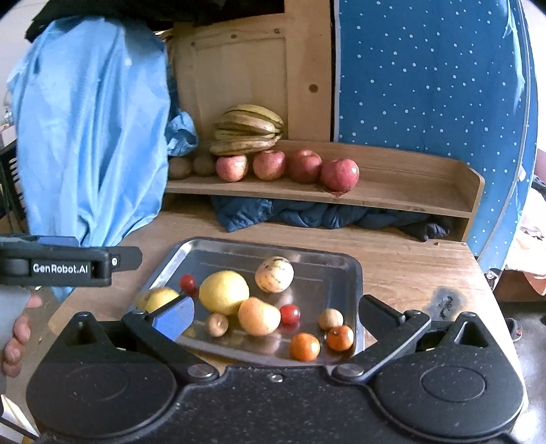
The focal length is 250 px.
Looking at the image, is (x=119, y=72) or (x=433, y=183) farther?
(x=433, y=183)

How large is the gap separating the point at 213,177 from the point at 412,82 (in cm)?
45.8

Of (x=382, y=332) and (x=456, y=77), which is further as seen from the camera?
(x=456, y=77)

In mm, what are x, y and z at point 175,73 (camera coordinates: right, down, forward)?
(-235, -376, 474)

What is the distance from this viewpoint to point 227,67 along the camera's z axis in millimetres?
451

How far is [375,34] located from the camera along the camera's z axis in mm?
338

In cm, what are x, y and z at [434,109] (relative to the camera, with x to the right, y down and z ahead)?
(31.5, -25.1, 39.3)

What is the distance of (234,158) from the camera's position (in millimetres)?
473

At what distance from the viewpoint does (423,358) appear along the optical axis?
5.5 cm

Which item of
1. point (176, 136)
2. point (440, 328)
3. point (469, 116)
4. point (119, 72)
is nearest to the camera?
point (440, 328)

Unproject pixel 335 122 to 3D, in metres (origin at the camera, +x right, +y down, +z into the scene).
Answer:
(0.120, -0.231, 0.477)

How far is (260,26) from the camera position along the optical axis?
0.38 m

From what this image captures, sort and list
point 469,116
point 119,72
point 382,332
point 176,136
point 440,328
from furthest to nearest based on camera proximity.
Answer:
point 176,136 → point 469,116 → point 119,72 → point 382,332 → point 440,328

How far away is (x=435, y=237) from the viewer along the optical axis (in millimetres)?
429

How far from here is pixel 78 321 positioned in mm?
67

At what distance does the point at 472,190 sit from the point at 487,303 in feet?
0.72

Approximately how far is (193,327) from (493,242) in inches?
26.04

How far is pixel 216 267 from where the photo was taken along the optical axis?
1.289 ft

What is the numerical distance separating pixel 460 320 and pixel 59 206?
1.625 ft

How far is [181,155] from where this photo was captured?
52.3cm

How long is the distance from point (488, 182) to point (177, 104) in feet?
2.41

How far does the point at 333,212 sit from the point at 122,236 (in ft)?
1.39

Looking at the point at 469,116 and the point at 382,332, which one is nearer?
the point at 382,332
